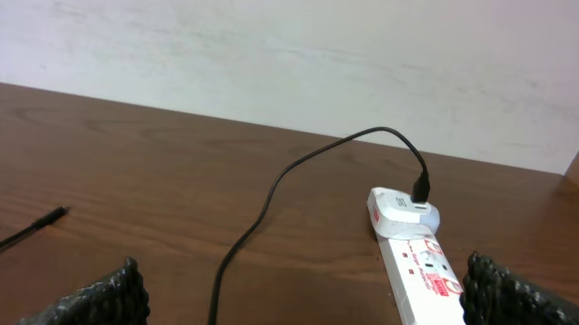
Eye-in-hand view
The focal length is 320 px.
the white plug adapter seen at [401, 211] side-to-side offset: right 11 centimeters
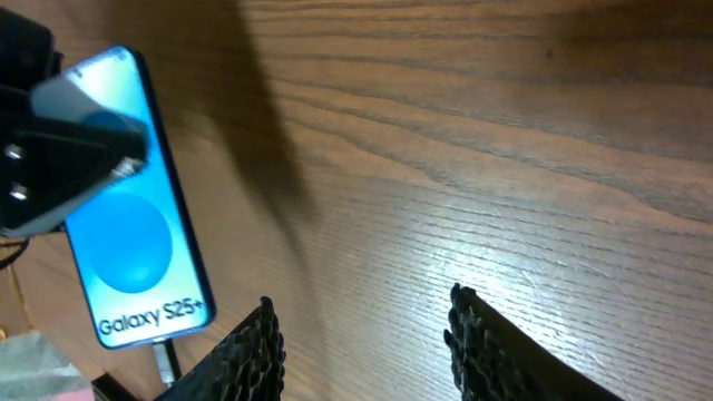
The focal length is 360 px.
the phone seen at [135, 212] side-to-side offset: left 12 centimeters
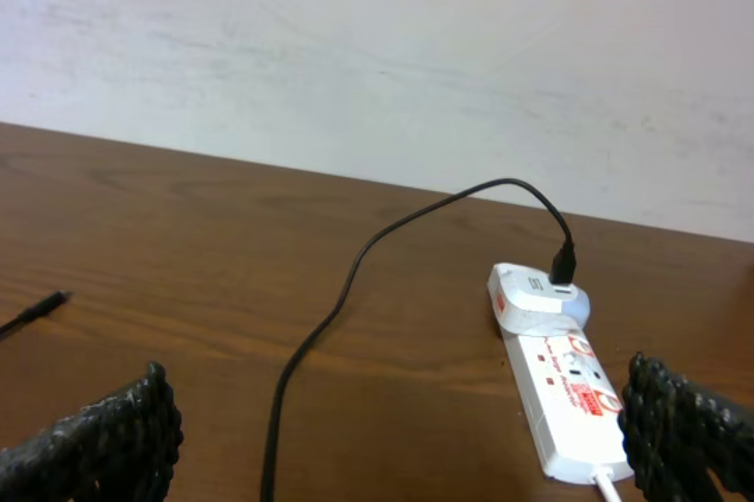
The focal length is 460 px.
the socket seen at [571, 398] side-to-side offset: right 12 centimeters
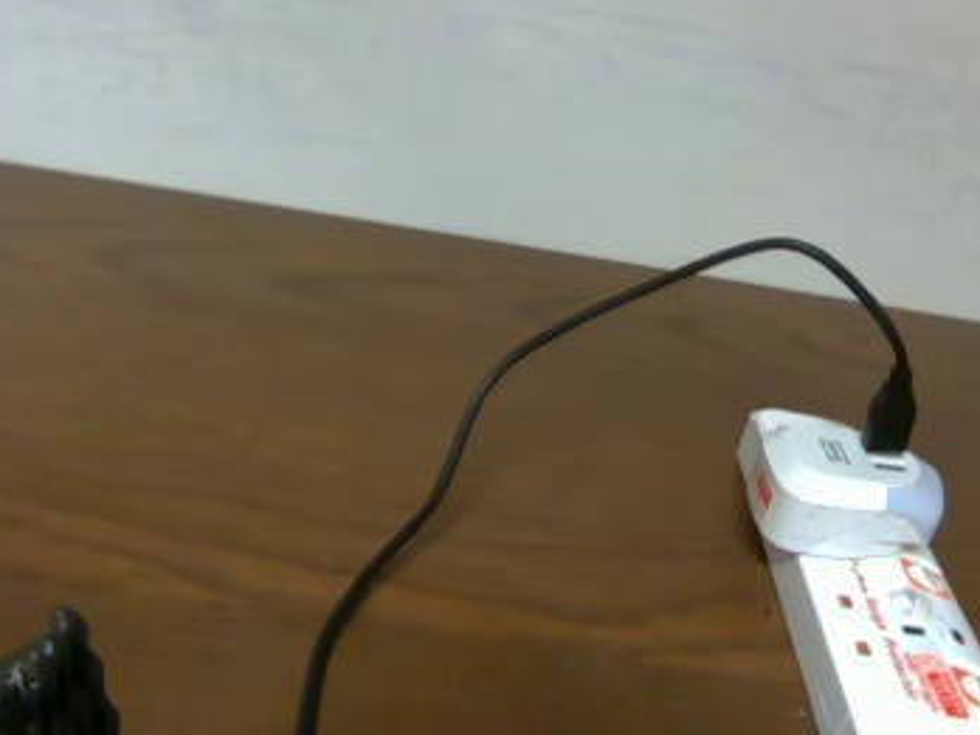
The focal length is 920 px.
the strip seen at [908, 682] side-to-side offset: right 12 centimeters
